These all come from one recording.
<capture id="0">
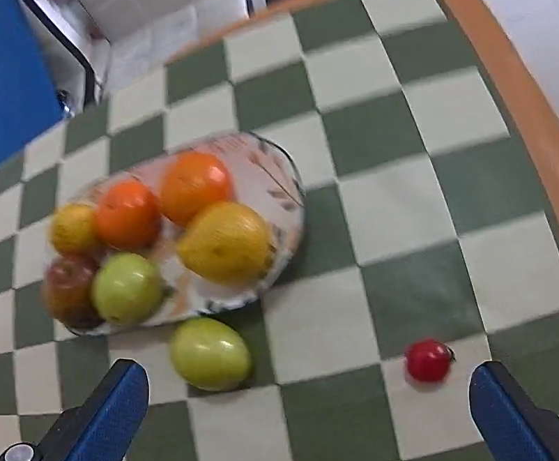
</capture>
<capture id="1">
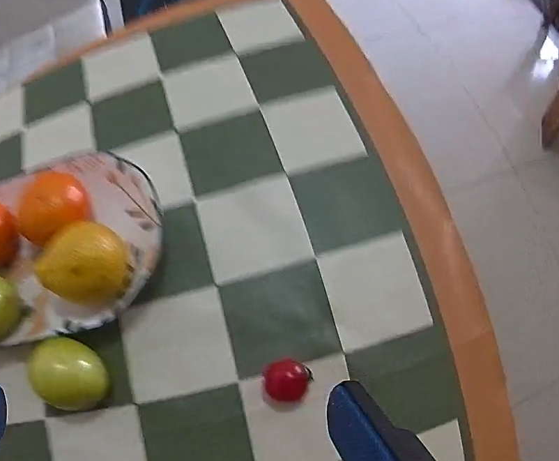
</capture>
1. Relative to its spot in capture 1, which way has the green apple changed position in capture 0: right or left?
right
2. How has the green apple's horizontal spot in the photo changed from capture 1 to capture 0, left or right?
right
